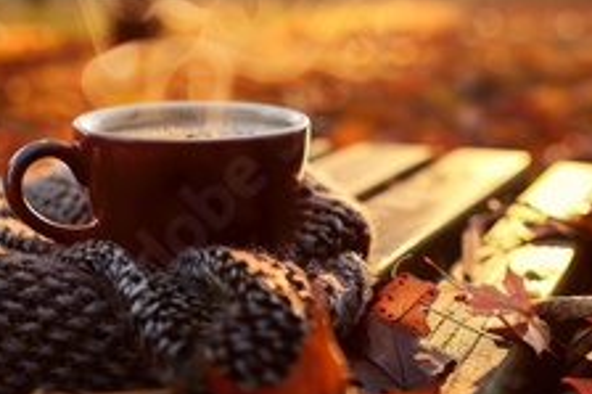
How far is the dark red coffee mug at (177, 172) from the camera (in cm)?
36.8
